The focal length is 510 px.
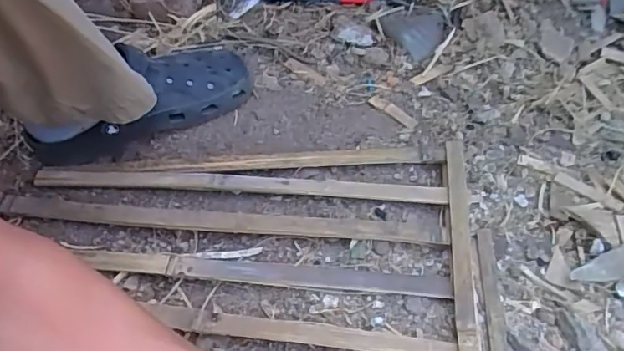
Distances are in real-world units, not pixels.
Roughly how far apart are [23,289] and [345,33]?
0.53 metres

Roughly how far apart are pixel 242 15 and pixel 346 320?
49.3 cm

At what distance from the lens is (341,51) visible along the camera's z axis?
2.318 feet

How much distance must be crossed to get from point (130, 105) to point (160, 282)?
182 millimetres

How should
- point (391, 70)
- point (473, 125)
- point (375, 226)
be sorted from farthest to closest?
point (391, 70) > point (473, 125) > point (375, 226)

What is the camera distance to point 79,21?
0.41m

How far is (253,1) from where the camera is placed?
777mm

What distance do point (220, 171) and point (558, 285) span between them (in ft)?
1.24

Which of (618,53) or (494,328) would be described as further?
(618,53)

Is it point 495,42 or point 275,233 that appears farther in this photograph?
point 495,42

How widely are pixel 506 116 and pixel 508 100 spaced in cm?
3.0

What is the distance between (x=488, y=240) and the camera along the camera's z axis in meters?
0.53

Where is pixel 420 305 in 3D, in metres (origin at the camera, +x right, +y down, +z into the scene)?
(0.105, 0.126, 0.493)

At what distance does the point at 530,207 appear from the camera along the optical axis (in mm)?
566

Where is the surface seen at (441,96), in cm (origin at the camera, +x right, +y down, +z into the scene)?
(17.1, -10.5, 67.3)

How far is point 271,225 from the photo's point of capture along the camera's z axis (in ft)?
1.72

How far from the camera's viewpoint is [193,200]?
58.5cm

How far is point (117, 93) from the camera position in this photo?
19.00 inches

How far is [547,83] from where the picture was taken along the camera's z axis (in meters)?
0.66

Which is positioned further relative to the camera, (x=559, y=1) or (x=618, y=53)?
(x=559, y=1)

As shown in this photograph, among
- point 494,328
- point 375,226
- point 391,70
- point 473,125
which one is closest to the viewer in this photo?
point 494,328

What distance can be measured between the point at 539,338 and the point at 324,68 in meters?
0.42

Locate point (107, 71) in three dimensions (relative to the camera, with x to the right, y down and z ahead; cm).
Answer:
(-18.5, -9.4, 45.9)
